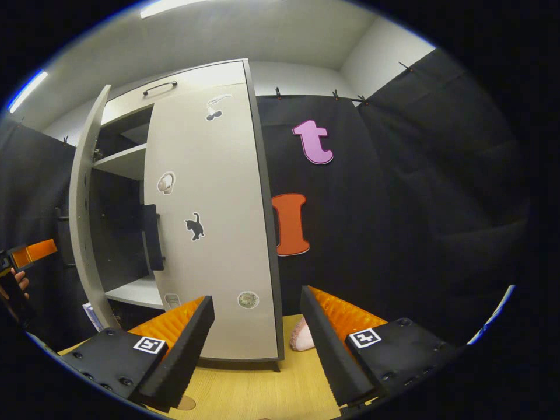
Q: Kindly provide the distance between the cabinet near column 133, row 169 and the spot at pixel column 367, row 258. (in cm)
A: 113.8 cm.
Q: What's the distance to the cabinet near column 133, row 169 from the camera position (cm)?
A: 48.1 cm.
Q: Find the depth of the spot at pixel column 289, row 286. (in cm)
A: 84.4 cm.
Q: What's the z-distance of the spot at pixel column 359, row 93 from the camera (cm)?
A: 102.4 cm.
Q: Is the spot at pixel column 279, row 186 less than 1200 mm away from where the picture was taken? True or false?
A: True.
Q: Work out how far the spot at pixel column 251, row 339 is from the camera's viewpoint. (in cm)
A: 32.6 cm.
